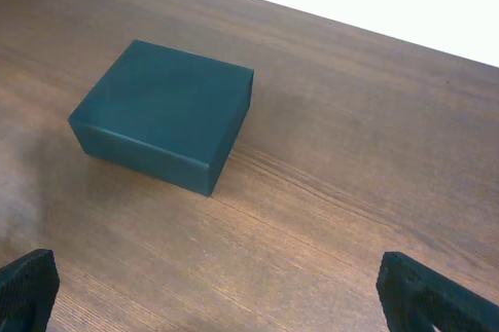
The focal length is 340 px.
Q: which way to nudge the arm for the lid near (169,84), left or right
A: From what I can see, left.
Q: Would a 80 centimetres advance of the TCP along its approach vector fall short of the lid near (169,84)? (yes/no)
A: no
